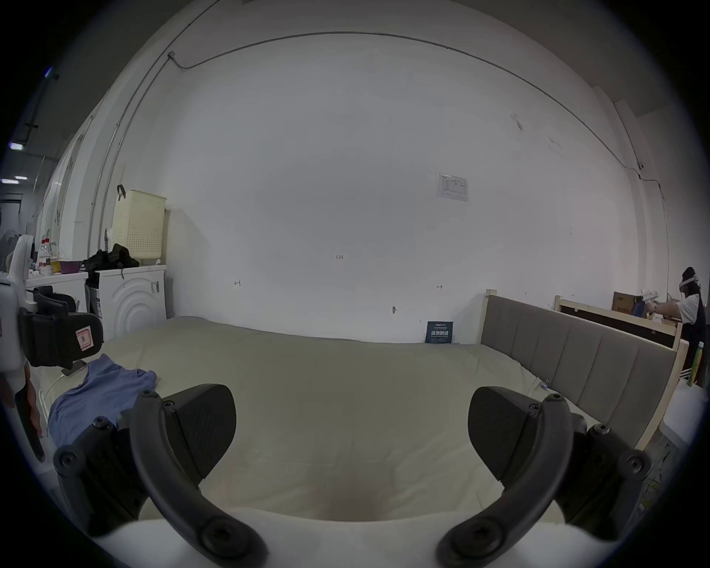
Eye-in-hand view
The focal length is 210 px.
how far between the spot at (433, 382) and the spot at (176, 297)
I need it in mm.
Around 1731 millimetres, point to point.
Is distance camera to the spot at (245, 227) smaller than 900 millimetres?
Nope
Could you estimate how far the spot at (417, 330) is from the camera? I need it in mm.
Depth: 1232 millimetres.
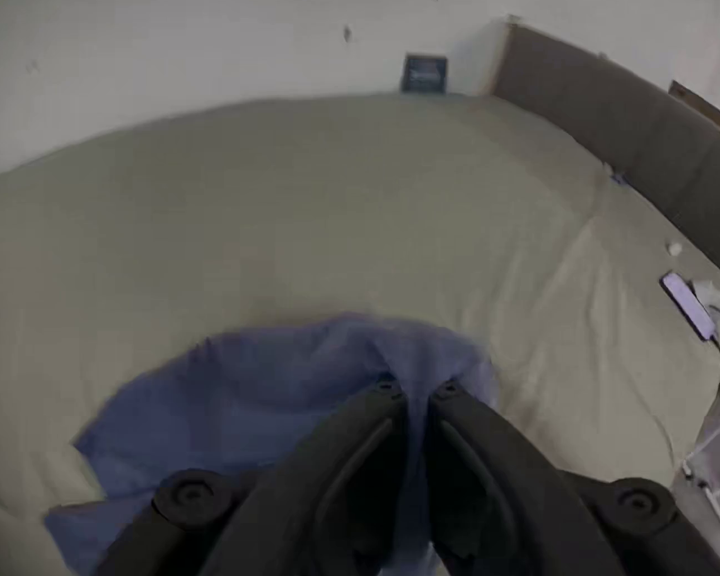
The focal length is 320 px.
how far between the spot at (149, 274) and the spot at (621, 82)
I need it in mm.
Around 1074 millimetres, point to point.
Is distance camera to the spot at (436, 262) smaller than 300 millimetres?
Nope
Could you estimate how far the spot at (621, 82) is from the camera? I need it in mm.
Depth: 490 millimetres.
